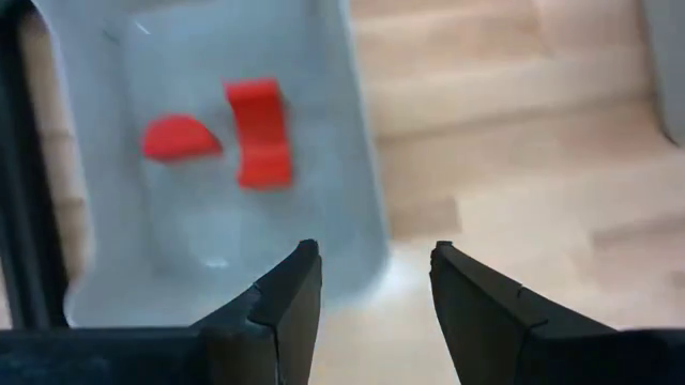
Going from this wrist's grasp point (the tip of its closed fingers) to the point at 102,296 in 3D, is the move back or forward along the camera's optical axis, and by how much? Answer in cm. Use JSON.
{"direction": "forward", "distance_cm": 4.6}

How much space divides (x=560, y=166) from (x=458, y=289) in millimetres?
214

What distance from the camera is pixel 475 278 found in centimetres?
7.9

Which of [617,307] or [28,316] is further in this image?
[617,307]

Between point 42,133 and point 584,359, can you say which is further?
point 42,133

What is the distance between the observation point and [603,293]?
251 millimetres

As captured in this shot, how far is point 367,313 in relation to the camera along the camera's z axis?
234 millimetres

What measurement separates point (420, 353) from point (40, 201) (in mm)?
260

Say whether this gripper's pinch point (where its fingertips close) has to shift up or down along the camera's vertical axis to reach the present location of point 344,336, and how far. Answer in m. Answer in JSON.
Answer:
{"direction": "down", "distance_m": 0.076}

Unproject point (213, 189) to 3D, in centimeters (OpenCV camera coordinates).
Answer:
(-8.5, -0.4, 22.3)

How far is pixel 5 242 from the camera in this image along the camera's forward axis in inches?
7.90

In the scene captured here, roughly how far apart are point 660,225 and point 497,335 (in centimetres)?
27.9

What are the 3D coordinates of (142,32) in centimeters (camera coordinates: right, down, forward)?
(-12.9, -10.4, 21.8)

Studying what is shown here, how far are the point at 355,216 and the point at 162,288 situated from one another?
4.86 inches

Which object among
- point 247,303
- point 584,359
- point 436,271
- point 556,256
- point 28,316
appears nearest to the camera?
point 584,359

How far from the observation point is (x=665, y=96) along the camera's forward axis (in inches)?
9.76

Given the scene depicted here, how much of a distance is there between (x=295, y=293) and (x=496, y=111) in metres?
0.22

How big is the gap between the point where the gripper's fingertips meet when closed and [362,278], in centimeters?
5.7

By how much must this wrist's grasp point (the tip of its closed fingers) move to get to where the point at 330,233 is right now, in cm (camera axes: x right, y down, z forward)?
(-2.0, 0.6, 12.0)

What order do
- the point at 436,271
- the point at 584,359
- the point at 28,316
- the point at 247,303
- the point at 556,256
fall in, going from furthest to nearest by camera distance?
the point at 556,256 > the point at 28,316 > the point at 436,271 > the point at 247,303 > the point at 584,359

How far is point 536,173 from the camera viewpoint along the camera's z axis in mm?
247

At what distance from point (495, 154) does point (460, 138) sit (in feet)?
0.09

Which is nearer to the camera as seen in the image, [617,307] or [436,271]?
[436,271]

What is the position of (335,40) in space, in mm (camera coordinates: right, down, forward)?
(-7, -104, 231)

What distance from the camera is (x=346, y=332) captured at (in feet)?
0.76

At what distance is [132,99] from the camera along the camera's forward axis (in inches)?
8.57

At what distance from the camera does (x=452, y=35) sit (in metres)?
0.24
